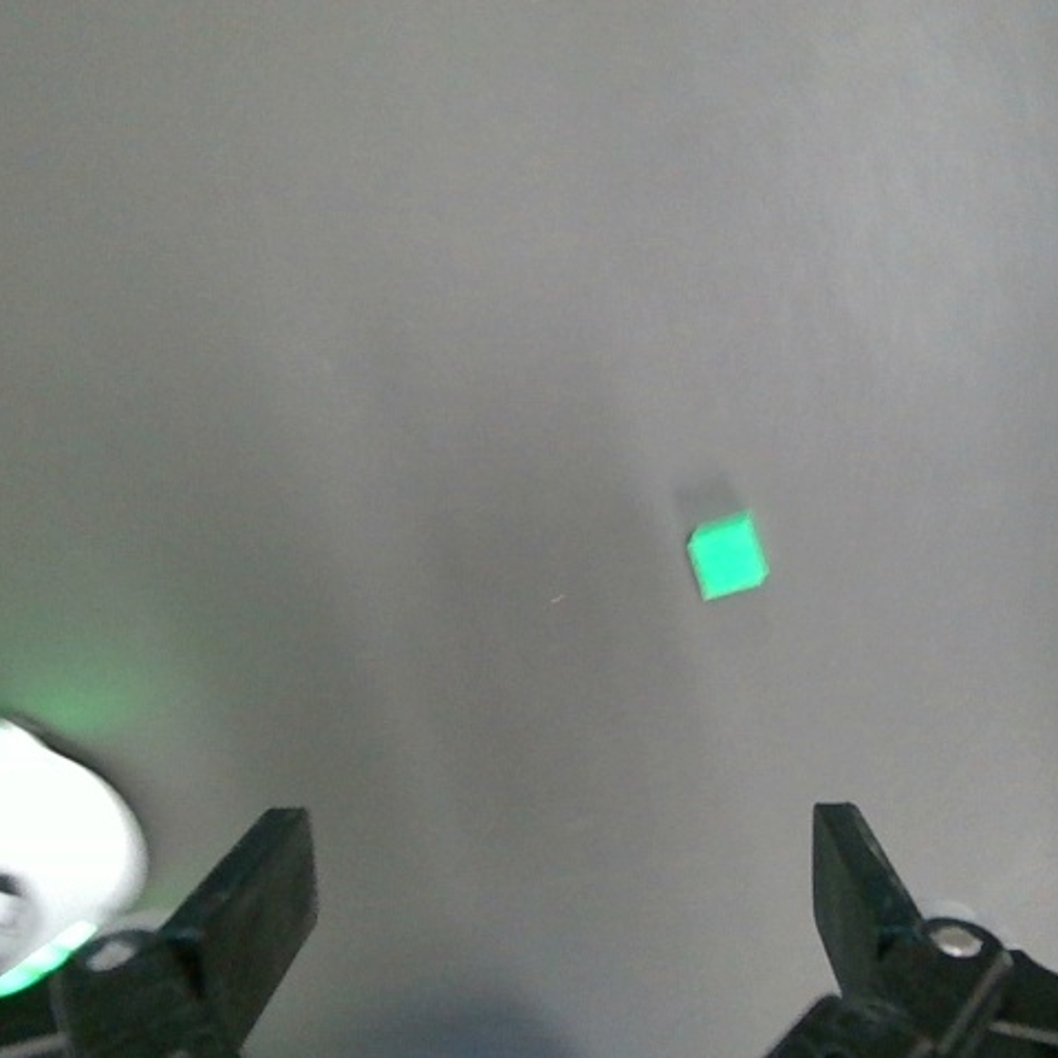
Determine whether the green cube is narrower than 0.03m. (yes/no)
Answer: No.
